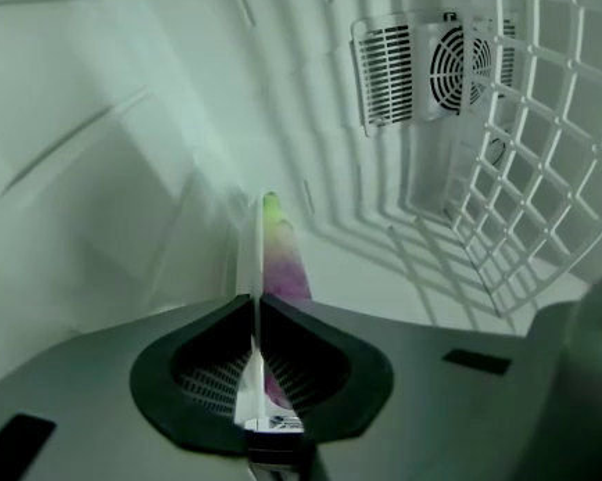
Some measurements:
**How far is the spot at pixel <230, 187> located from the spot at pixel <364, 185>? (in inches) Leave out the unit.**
6.1

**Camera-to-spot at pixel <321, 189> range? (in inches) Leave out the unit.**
9.5

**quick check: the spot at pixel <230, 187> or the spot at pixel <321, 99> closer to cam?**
spot at pixel <321, 99>

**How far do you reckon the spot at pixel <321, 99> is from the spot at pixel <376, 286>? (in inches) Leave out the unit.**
8.1

